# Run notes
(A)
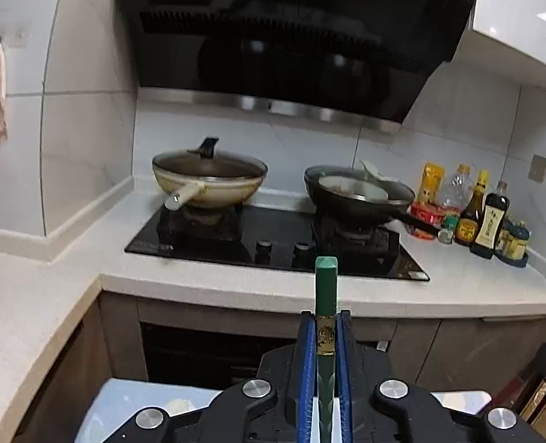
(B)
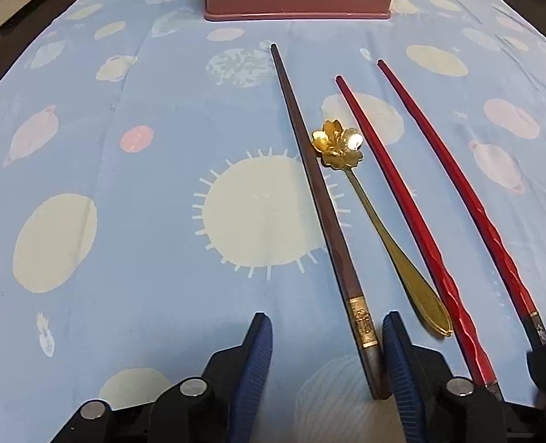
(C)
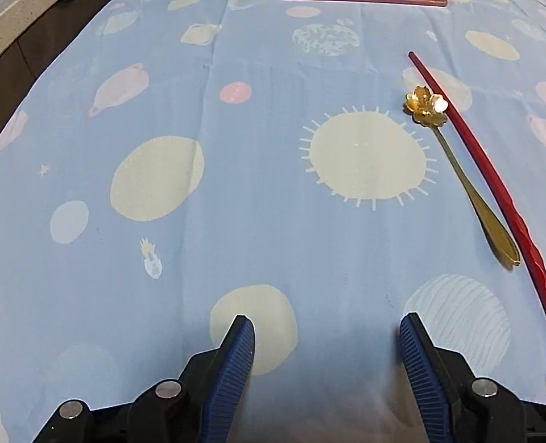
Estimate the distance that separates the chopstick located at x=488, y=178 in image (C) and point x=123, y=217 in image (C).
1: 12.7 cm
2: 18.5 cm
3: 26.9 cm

2

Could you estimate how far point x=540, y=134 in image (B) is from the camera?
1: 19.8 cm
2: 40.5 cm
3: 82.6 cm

1

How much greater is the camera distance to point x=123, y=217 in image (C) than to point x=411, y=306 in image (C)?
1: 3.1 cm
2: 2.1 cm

1

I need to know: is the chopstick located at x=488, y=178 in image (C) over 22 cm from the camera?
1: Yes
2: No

2

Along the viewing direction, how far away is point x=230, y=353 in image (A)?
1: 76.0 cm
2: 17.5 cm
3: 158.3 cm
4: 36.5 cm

1

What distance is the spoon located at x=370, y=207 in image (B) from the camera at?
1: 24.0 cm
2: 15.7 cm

2

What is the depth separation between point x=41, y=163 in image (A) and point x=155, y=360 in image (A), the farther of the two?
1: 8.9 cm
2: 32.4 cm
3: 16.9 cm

3

